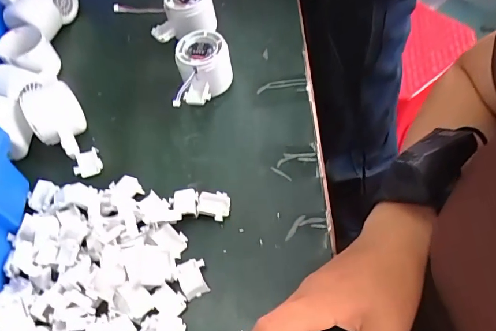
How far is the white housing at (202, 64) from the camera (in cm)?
43.5
